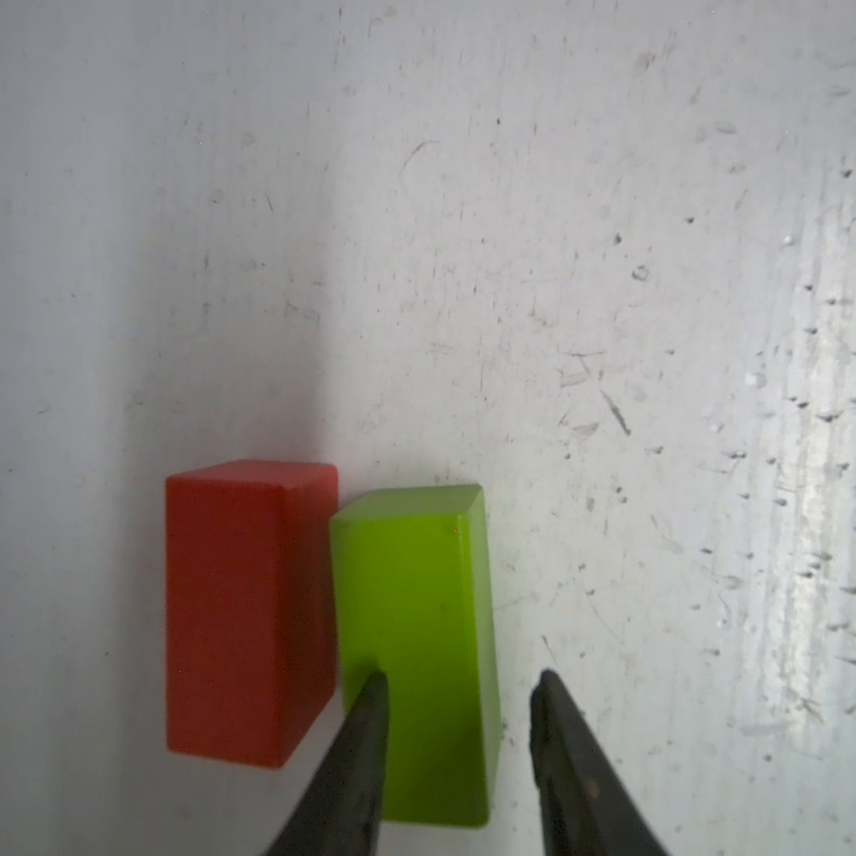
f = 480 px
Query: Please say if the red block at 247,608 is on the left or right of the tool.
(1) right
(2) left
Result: (2)
